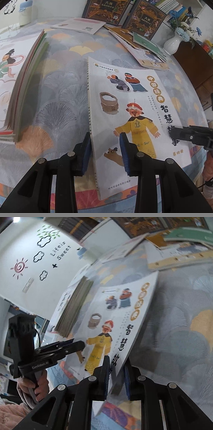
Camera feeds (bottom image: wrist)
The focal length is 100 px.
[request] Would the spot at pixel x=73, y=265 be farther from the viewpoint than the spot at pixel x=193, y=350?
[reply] Yes
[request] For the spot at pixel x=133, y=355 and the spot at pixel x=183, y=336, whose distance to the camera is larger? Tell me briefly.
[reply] The spot at pixel x=133, y=355.
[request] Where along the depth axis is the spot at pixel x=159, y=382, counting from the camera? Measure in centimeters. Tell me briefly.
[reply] Looks like 8.8 centimetres.
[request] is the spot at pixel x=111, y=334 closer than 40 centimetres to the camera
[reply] Yes
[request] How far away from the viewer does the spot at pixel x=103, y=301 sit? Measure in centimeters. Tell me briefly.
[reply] It's 23.7 centimetres away.
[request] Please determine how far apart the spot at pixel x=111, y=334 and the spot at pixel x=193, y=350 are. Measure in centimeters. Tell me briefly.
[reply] roughly 12.3 centimetres
